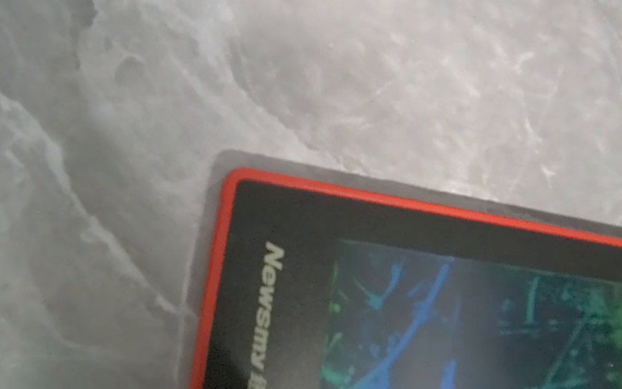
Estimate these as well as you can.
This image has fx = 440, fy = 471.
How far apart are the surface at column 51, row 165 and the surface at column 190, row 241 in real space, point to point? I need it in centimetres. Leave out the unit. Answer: 3.2
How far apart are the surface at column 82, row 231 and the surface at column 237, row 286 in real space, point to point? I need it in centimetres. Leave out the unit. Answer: 3.4
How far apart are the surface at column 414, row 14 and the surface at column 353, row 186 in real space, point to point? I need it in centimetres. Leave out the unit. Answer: 4.3
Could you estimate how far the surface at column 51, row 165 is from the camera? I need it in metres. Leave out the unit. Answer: 0.086
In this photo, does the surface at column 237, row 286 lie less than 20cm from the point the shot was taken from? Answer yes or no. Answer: yes
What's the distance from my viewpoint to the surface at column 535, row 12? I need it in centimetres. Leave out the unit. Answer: 12.7
